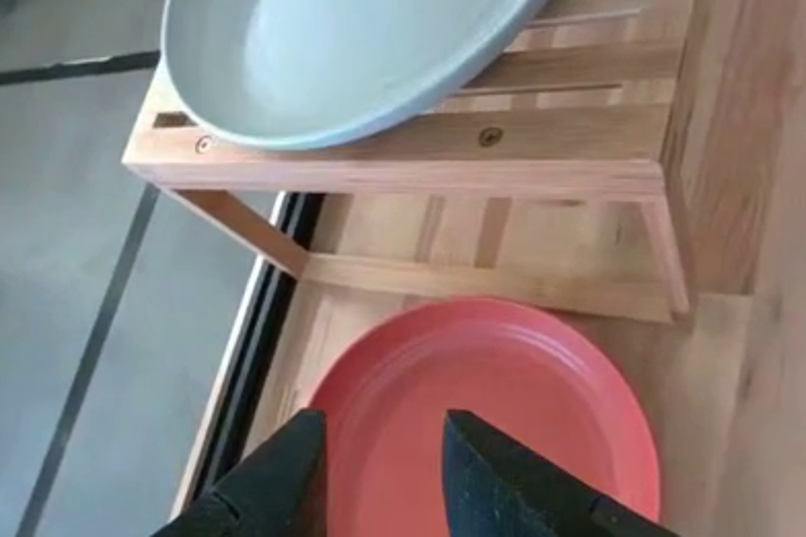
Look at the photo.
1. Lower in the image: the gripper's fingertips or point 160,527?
point 160,527
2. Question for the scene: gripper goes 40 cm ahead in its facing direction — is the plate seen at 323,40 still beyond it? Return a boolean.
false
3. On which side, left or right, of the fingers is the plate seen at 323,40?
left
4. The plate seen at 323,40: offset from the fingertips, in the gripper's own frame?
1.4 cm to the left, 7.3 cm up, 22.0 cm forward
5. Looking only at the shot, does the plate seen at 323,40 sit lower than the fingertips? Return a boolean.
false
